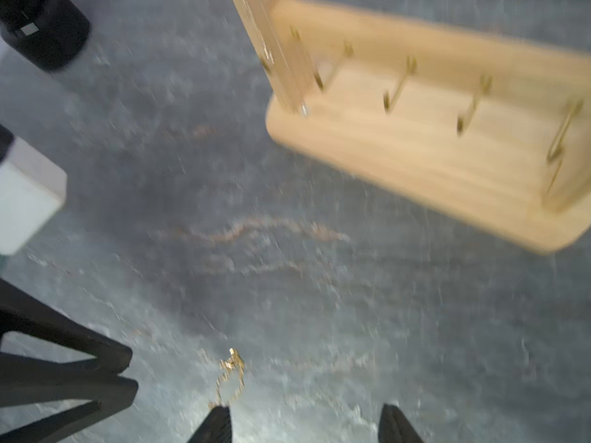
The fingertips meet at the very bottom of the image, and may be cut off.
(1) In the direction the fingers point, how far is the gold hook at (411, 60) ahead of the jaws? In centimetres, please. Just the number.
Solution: 12.7
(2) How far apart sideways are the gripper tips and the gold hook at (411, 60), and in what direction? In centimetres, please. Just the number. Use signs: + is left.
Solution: -5.6
